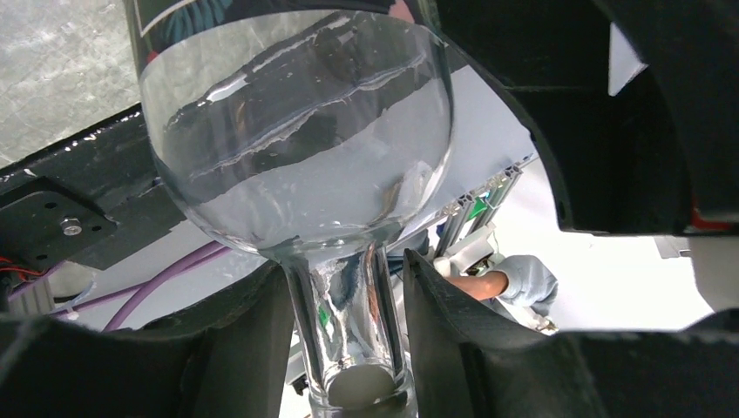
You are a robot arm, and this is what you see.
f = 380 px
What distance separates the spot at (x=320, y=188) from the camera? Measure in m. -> Depth: 0.101 m.
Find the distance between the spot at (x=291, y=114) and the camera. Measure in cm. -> Roughly 9.5 cm.
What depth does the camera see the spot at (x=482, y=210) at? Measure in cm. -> It's roughly 87.6 cm from the lens.
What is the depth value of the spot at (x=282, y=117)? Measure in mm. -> I'd estimate 95 mm.
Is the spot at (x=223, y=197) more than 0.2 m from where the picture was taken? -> Nope.
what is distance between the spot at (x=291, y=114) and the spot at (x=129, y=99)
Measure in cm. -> roughly 17.6 cm
